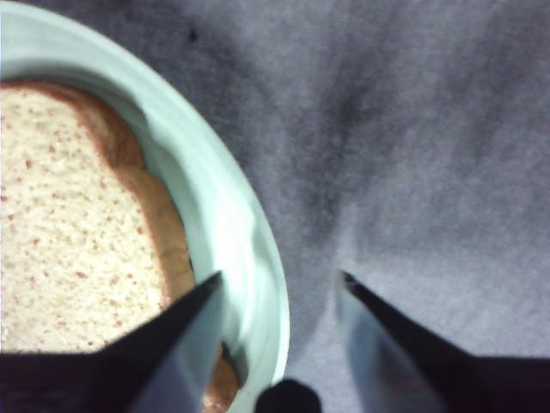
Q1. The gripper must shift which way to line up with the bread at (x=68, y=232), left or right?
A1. left

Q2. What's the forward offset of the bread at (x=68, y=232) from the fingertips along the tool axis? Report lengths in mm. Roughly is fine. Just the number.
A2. 18

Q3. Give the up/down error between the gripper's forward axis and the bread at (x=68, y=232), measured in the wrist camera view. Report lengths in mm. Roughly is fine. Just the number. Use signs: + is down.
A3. -10

